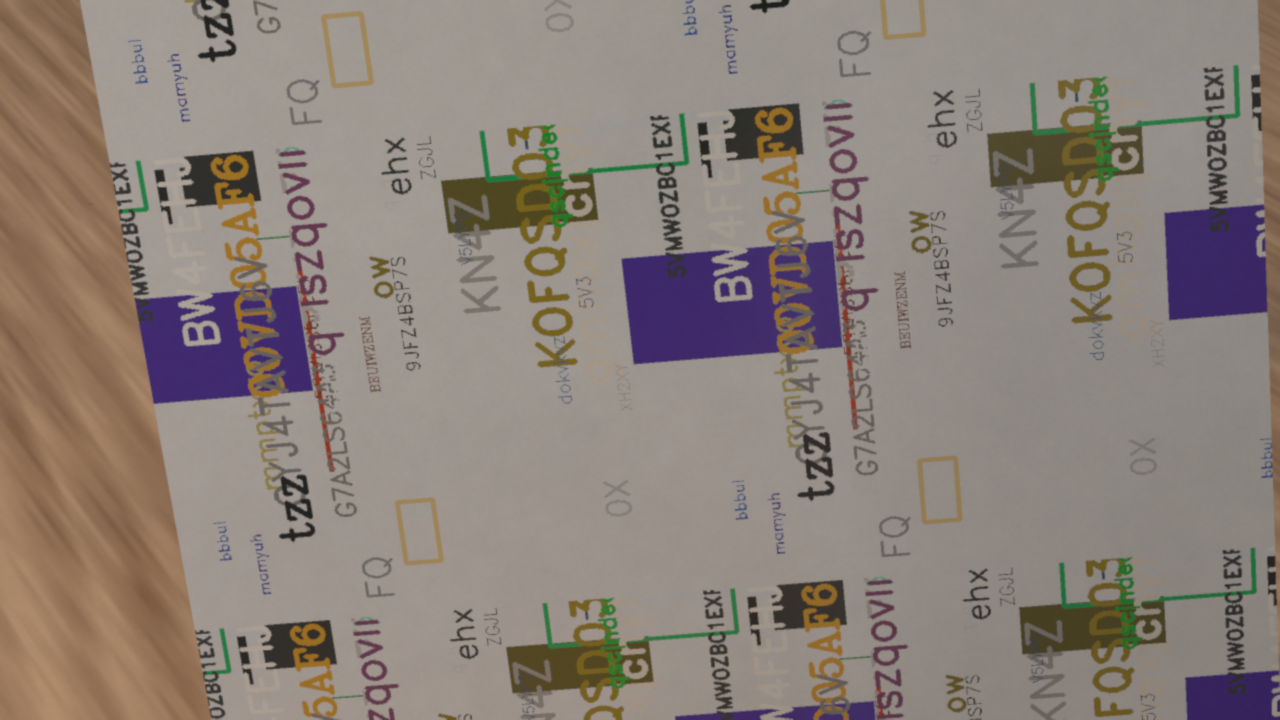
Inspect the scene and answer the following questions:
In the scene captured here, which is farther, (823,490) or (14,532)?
(14,532)

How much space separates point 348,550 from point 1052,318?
0.130m

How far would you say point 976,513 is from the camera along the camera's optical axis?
0.656m

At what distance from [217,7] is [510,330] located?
0.247 feet

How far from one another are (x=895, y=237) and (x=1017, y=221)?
0.021 m

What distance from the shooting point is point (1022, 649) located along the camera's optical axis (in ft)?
2.193

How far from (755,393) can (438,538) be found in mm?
63

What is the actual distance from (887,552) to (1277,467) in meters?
0.311

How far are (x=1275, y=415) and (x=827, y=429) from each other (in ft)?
1.145

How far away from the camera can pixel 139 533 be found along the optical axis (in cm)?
97.9

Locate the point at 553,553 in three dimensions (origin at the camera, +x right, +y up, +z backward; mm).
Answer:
(-15, -34, -662)

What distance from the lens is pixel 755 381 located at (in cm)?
64.5

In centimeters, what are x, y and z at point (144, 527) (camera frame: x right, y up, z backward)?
(-13.0, -4.4, -98.2)

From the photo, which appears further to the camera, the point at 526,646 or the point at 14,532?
the point at 14,532

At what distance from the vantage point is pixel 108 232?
1.154 meters

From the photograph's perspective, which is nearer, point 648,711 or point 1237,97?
point 1237,97

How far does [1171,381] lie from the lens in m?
0.644

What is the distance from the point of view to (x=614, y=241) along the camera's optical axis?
2.080 feet

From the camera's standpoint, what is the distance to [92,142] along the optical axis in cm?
122.0

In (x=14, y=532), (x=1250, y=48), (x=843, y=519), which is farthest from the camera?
(x=14, y=532)

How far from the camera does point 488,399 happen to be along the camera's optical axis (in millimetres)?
648

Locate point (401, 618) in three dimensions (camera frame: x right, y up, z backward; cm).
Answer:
(-4.2, -4.6, -66.8)

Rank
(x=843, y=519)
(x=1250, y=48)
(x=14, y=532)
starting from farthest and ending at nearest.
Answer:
(x=14, y=532)
(x=843, y=519)
(x=1250, y=48)
